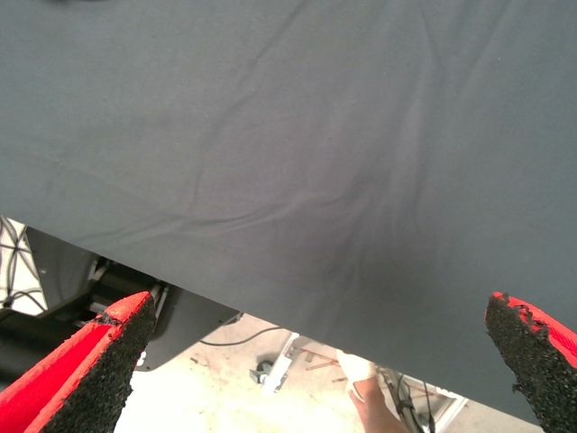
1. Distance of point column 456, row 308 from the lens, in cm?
Roughly 33.5 cm from the viewpoint.
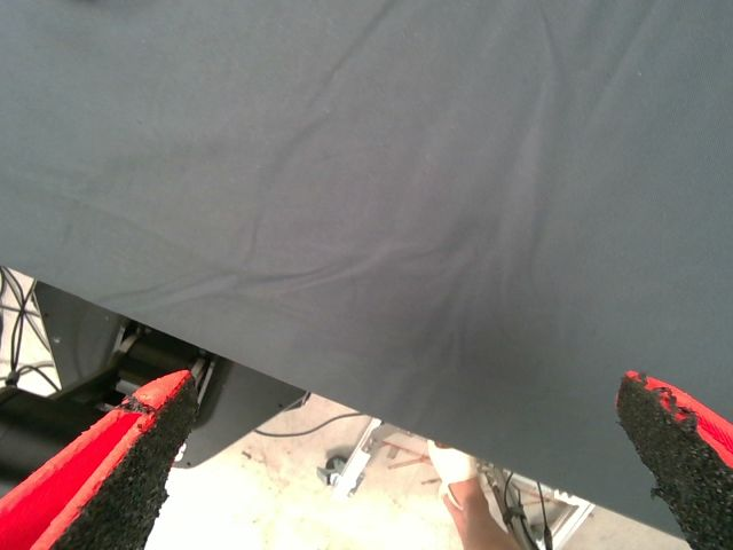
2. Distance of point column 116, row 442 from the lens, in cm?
Roughly 7.2 cm from the viewpoint.
